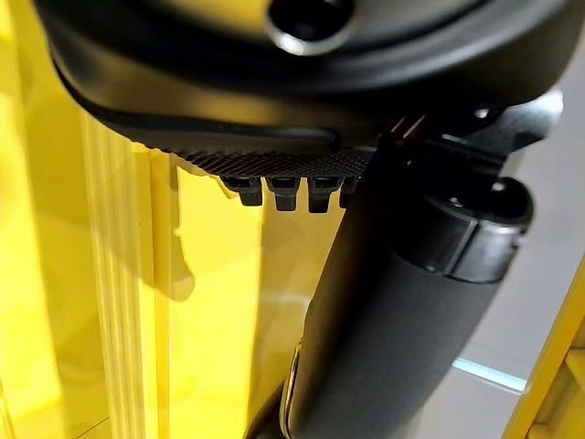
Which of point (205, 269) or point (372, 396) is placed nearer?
point (372, 396)

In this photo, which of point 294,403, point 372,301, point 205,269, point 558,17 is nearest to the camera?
point 558,17

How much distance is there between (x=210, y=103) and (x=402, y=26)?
0.113 ft

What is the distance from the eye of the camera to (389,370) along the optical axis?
0.066 metres

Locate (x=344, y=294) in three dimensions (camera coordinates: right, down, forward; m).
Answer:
(0.009, 0.015, 0.067)

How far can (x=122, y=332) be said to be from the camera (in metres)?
0.172

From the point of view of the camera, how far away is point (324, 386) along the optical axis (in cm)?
7.5

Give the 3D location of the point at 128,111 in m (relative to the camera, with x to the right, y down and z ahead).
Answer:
(-0.036, -0.024, 0.056)

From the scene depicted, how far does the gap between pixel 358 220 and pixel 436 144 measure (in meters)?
0.022

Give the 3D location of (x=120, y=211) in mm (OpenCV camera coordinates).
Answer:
(-98, -10, 147)

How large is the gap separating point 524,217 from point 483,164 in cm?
1.2

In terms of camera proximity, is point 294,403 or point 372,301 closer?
point 372,301

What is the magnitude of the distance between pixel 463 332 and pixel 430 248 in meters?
0.023

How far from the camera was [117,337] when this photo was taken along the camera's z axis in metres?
0.174

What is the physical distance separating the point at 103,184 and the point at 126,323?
8.3cm

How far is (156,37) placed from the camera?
1.69 inches

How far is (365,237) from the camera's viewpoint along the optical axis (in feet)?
0.200

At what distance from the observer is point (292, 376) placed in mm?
90

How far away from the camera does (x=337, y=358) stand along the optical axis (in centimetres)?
7.0

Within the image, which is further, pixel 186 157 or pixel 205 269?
pixel 205 269

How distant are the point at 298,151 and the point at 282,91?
0.018 m

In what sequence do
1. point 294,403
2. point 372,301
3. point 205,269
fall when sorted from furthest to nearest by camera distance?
point 205,269
point 294,403
point 372,301

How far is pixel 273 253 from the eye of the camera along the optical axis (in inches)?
9.61
